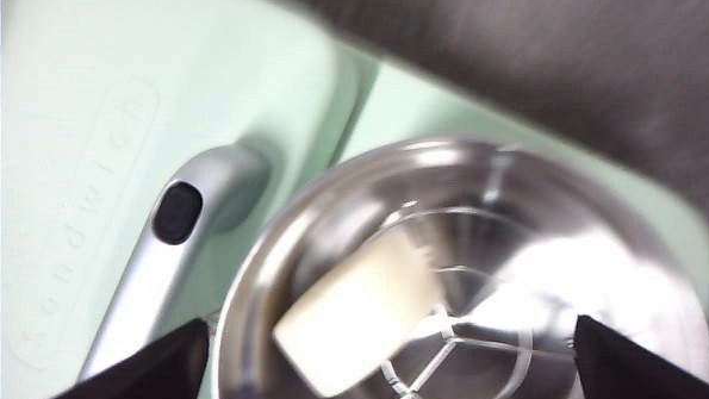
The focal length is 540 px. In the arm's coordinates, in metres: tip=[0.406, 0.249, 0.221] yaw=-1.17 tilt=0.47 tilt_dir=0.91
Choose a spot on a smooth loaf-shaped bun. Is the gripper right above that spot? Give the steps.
Smooth loaf-shaped bun: at (354, 312)
Where the gripper would land: (439, 294)
Error right in the image ≈ -0.026 m
Error up in the image ≈ -0.005 m
Image right, in the arm's axes = (cos(yaw), sin(yaw)) = (cos(-1.17), sin(-1.17)) = (0.390, -0.921)
Image up, in the arm's axes = (-sin(yaw), cos(yaw)) = (0.921, 0.390)
Move = error right · image right + error up · image up = -0.026 · (0.390, -0.921) + (-0.005) · (0.921, 0.390) = (-0.015, 0.022) m
Goal = tip + move = (0.406, 0.249) + (-0.015, 0.022) = (0.391, 0.271) m
Length of the move = √((-0.015)² + 0.022²) = 0.027 m
Lined up (within 0.02 m)? 0.027 ≥ 0.02, so no
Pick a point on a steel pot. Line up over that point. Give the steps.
Steel pot: at (644, 280)
Where the gripper would land: (439, 294)
Error right in the image ≈ 0.063 m
Error up in the image ≈ 0.010 m
Image right, in the arm's axes = (cos(yaw), sin(yaw)) = (cos(-1.17), sin(-1.17)) = (0.390, -0.921)
Image up, in the arm's axes = (-sin(yaw), cos(yaw)) = (0.921, 0.390)
Move = error right · image right + error up · image up = 0.063 · (0.390, -0.921) + 0.010 · (0.921, 0.390) = (0.034, -0.054) m
Goal = tip + move = (0.406, 0.249) + (0.034, -0.054) = (0.440, 0.195) m
Length of the move = √(0.034² + (-0.054)²) = 0.064 m
Lined up already (within 0.02 m)? 0.064 ≥ 0.02, so no
